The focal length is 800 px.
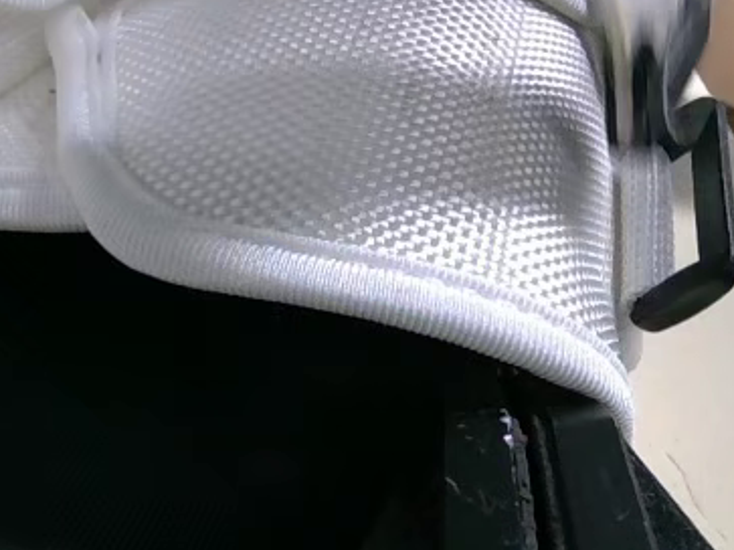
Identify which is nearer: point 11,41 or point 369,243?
point 369,243

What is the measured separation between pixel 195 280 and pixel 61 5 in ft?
0.140

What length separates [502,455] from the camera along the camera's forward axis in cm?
6.6

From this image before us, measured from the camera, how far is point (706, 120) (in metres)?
0.104

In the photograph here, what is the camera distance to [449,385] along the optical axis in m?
0.077

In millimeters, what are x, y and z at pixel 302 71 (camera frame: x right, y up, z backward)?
(-6, 20, -79)

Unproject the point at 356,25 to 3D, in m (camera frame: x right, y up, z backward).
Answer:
(-0.001, 0.025, -0.083)

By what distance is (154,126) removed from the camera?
76 millimetres

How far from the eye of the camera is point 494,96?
0.088 metres

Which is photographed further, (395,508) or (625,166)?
(625,166)

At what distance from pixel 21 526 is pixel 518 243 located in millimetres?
59

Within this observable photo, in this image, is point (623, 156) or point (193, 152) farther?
point (623, 156)

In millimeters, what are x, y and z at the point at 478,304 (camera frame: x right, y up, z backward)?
(10, -3, -69)

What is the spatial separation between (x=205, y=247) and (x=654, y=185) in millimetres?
62

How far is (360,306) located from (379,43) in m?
0.032

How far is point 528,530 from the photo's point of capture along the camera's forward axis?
2.34 inches

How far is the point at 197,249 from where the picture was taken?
71mm

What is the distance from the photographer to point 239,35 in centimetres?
8.3

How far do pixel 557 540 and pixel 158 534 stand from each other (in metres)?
0.046

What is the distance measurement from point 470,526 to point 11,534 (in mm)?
51

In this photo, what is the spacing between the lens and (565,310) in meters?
0.075
